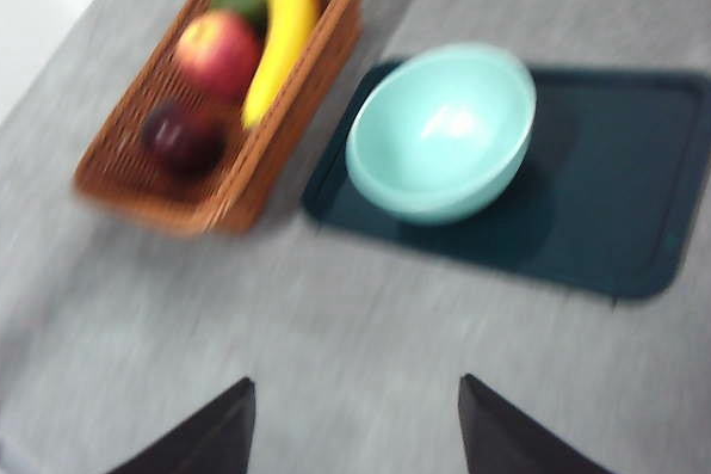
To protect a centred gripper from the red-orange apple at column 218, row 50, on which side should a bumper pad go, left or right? left
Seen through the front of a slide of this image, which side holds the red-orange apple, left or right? left
